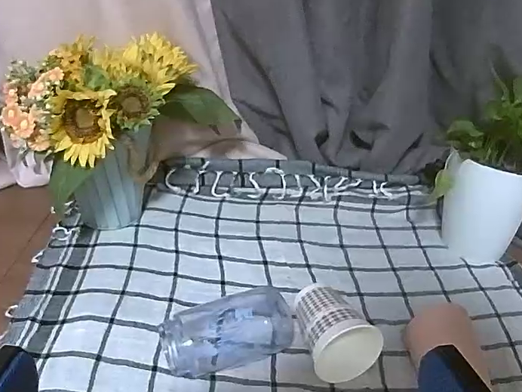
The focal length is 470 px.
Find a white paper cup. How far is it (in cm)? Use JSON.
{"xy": [336, 344], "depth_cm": 40.1}
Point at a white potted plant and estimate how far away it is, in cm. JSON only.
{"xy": [489, 204], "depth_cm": 54.3}
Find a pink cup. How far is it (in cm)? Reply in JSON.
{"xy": [440, 328], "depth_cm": 40.3}
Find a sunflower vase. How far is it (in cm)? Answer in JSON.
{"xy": [109, 189], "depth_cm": 61.7}
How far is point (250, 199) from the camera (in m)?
0.74
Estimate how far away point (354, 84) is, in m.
0.67
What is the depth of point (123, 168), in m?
0.60
